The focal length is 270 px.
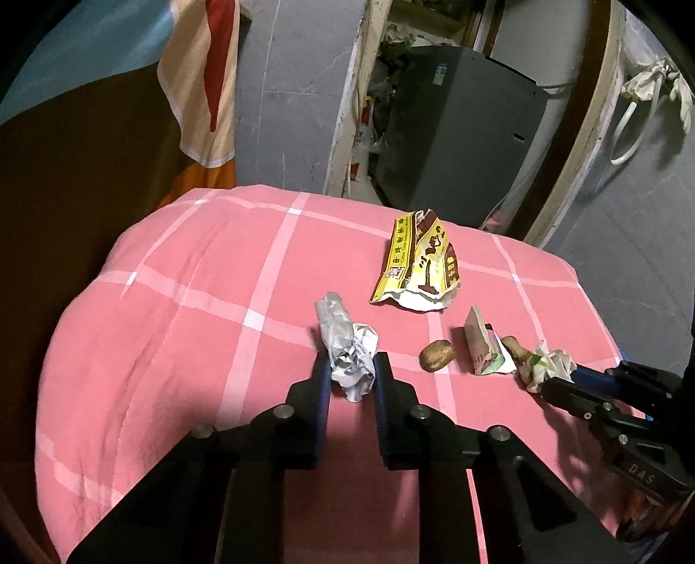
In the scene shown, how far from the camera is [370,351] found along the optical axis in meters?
0.12

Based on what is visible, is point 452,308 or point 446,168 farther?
point 446,168

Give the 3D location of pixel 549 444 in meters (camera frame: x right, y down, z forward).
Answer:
(0.125, 0.095, 0.111)

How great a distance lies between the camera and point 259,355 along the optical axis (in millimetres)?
113

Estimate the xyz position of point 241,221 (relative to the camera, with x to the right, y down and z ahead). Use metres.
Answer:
(-0.073, -0.049, 0.168)

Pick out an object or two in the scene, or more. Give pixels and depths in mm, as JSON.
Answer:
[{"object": "crumpled silver wrapper", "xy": [348, 356], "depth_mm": 113}, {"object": "brown nut", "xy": [437, 355], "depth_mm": 139}, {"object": "yellow snack bag", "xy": [419, 269], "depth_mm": 175}, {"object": "small torn carton", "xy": [482, 347], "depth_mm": 133}, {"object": "pink checked cloth", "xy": [174, 326], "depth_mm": 103}, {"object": "grey cabinet", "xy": [456, 130], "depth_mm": 789}]

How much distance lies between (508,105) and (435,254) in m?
1.03

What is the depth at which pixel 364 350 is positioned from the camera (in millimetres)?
117

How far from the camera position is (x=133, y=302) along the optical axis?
96mm

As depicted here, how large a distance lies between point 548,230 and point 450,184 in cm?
44.0

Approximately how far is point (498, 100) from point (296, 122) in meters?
0.81

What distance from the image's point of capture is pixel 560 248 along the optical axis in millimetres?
748

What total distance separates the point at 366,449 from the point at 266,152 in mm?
561

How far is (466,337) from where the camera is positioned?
158 millimetres

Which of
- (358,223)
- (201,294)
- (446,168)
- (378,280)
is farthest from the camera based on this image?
(446,168)

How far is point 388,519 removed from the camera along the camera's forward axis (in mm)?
78

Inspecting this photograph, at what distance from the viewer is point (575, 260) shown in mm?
681

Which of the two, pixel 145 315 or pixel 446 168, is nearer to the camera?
pixel 145 315
